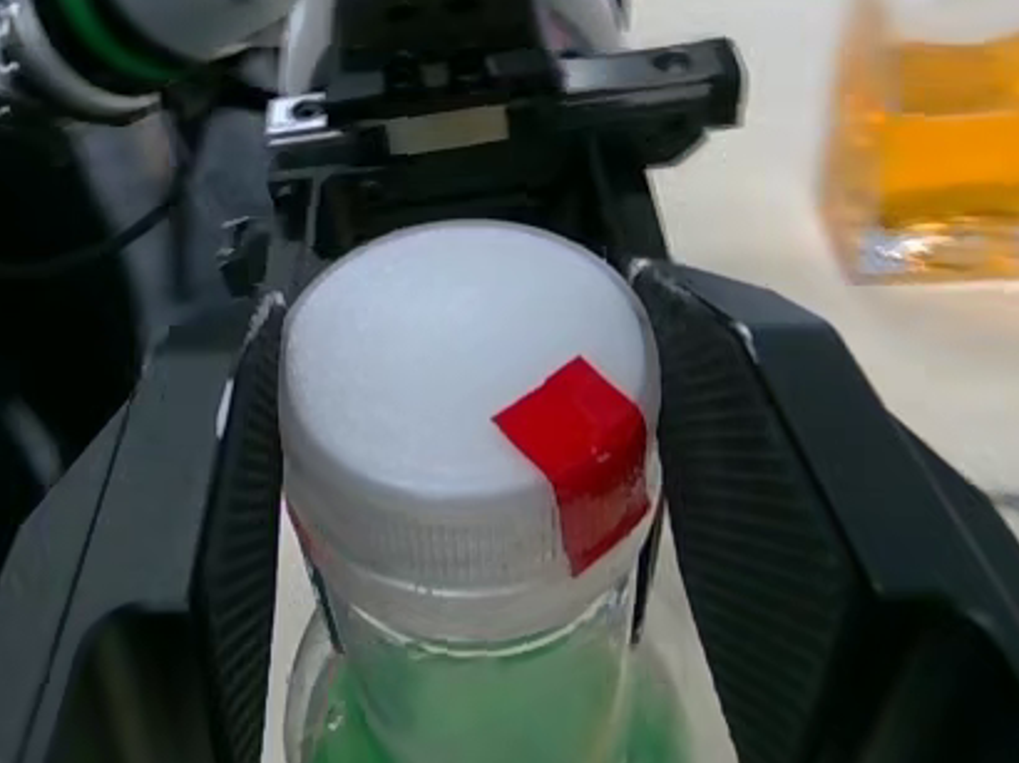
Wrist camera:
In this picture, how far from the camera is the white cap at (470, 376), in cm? 8.5
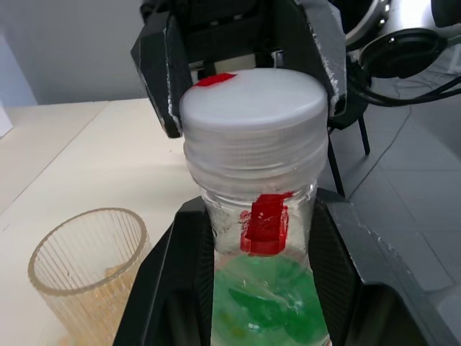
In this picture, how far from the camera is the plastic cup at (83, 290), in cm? 15.2
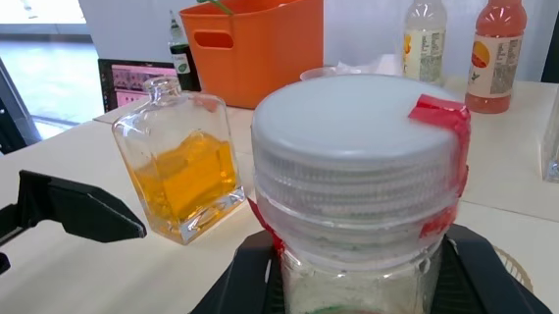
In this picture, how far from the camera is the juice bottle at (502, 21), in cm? 48.7
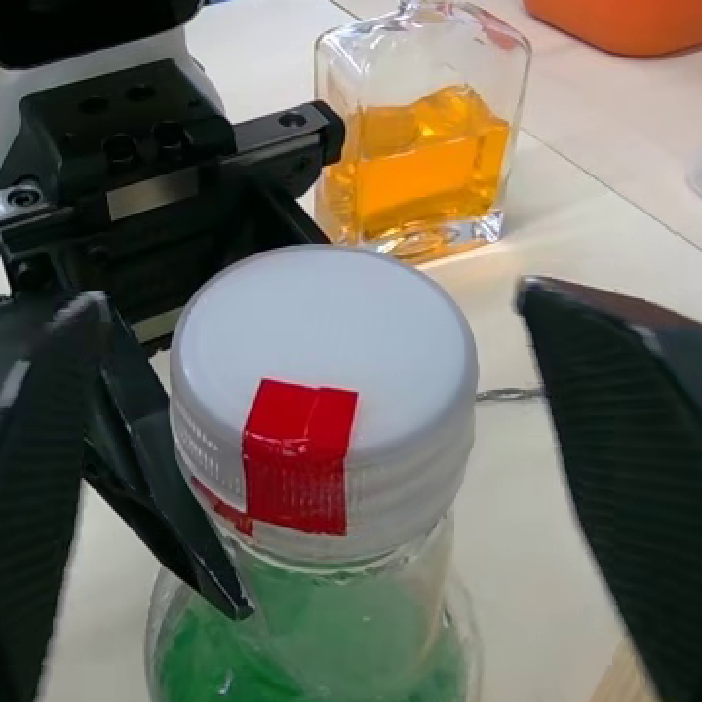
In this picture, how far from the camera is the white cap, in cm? 8.6
